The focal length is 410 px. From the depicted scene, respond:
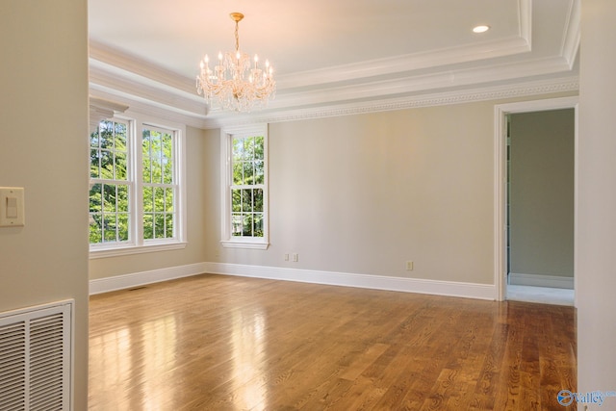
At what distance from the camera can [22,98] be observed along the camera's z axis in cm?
127

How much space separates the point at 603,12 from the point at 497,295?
4639 millimetres

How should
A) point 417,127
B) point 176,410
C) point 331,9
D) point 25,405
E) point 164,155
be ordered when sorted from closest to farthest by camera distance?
point 25,405 < point 176,410 < point 331,9 < point 417,127 < point 164,155

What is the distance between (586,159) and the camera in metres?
1.42

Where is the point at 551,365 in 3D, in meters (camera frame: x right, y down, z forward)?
(1.81, 1.19, 3.04)

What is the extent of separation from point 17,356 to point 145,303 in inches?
159

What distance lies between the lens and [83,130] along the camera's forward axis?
4.80 feet

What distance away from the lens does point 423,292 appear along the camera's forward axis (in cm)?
557

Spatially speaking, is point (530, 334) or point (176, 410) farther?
point (530, 334)

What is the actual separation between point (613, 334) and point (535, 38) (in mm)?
3992

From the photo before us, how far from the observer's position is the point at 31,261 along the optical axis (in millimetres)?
1302

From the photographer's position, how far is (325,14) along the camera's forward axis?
381 centimetres

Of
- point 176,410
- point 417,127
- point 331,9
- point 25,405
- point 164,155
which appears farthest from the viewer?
point 164,155

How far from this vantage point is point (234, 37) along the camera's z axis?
4.36 m

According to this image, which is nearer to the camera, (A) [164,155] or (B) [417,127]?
(B) [417,127]

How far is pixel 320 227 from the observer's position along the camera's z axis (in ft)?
20.9

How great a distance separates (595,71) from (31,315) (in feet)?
6.18

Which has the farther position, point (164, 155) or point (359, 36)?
point (164, 155)

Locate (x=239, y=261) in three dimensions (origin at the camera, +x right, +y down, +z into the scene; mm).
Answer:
(-1199, 972, 7125)

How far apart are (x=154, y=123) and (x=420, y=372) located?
533cm

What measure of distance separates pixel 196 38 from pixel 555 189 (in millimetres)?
5425

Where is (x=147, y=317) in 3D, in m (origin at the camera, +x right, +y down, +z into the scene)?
(-1.73, 1.20, 4.41)

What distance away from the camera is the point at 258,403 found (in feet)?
8.05
